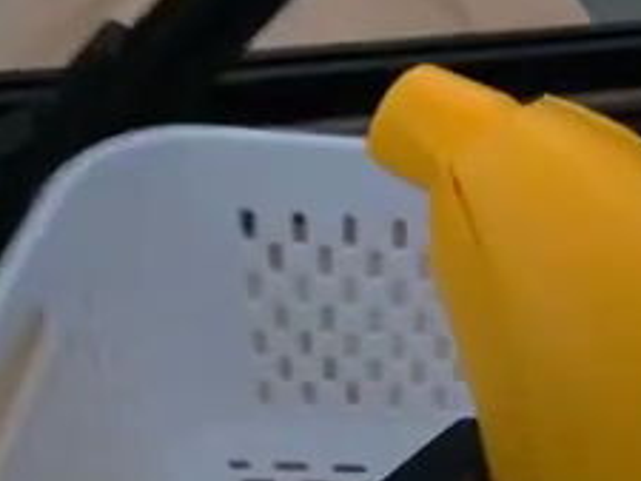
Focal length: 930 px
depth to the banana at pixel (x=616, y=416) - 79mm
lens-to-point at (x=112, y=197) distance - 212mm
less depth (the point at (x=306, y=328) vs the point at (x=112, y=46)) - The point at (x=306, y=328)
